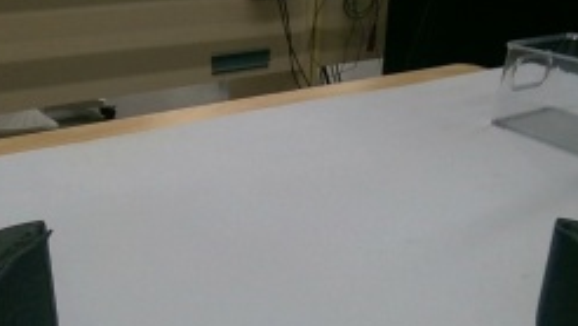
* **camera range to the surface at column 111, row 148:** 16.1 in
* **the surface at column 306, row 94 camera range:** 24.9 in
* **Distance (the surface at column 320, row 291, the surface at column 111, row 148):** 9.2 in
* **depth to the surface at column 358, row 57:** 75.7 in
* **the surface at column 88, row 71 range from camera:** 55.7 in
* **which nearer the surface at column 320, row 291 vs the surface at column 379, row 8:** The surface at column 320, row 291
